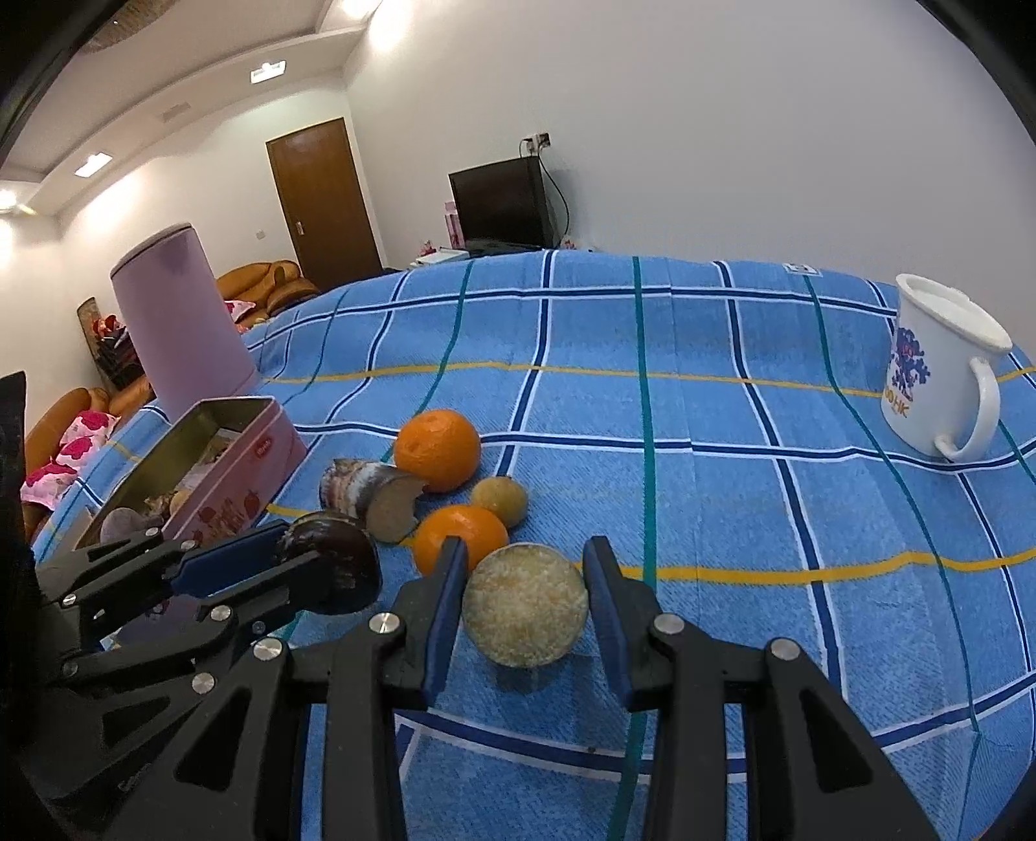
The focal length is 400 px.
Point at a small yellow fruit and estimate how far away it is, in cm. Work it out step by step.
Pixel: (502, 495)
Opposite edges: (478, 483), (526, 513)
Span in the image = √((526 − 478)² + (513 − 483)²) = 57 px
True span ≈ 2.5 cm
Distance from the camera = focal length × true span ÷ span in the image = 400 × 2.5 ÷ 57 = 17.5 cm
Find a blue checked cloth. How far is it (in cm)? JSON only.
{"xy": [664, 407], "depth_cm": 23.5}
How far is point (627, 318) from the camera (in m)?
0.293
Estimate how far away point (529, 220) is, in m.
1.603
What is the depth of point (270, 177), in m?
2.796
